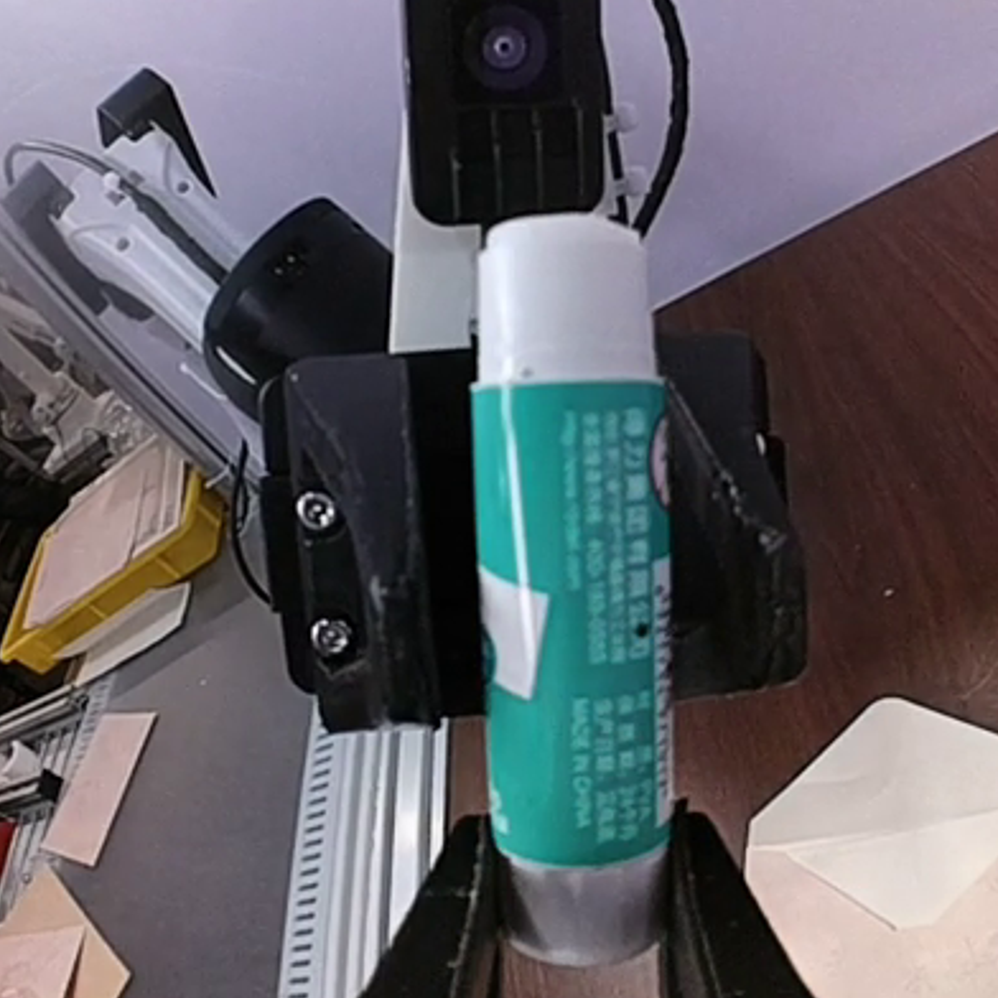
For my lab report, what is the width of the glue stick in cm? Just the number.
=> 1.7
Estimate the distance from the camera to the glue stick. Use cm. Just the number.
=> 7.7
Could you estimate how far the envelope at 922,864 is from the camera in cm? Just the number.
=> 31.9
